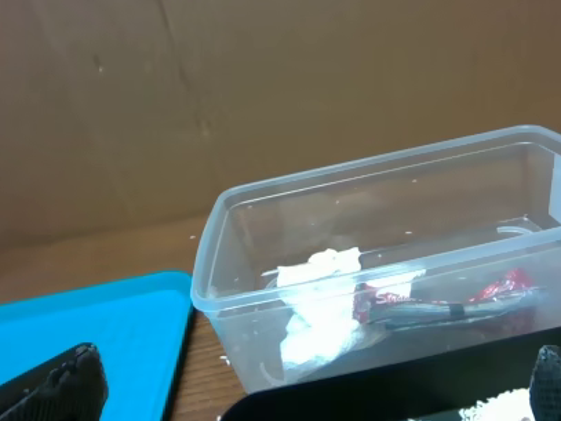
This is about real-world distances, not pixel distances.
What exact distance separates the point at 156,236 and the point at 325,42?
0.342 meters

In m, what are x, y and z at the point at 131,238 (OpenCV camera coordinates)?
(-0.207, 0.039, 0.647)

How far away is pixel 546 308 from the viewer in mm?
291

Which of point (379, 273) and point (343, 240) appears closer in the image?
point (379, 273)

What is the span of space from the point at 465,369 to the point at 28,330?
1.432ft

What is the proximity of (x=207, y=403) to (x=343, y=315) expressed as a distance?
132 millimetres

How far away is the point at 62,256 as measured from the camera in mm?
647

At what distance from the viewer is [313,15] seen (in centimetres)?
52.6

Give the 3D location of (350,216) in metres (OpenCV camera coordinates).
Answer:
(0.072, 0.006, 0.448)

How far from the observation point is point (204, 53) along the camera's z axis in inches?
21.87

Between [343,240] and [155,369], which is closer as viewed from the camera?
[155,369]

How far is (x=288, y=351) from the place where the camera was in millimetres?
306

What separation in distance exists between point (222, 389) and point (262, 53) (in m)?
0.389

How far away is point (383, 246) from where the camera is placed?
0.462 meters

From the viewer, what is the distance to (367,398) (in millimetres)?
275

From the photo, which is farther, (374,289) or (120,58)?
(120,58)

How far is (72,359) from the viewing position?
0.088 meters

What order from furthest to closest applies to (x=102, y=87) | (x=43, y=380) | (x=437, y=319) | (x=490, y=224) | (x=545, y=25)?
(x=102, y=87), (x=545, y=25), (x=490, y=224), (x=437, y=319), (x=43, y=380)

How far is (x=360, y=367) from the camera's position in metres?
0.309

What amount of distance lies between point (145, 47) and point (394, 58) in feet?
1.008

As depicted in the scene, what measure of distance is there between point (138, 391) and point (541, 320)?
307mm

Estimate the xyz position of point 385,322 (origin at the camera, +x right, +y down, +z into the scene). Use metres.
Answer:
(0.070, 0.074, 0.293)

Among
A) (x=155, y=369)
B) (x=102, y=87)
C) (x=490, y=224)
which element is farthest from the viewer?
(x=102, y=87)
